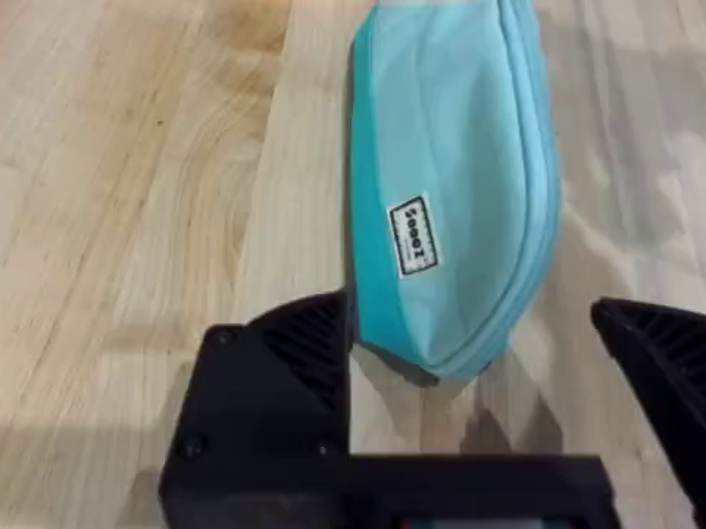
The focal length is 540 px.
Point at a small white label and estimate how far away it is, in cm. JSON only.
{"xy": [412, 228], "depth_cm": 23.0}
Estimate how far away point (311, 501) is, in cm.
8.1
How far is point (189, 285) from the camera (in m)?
0.23
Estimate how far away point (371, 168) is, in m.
0.26
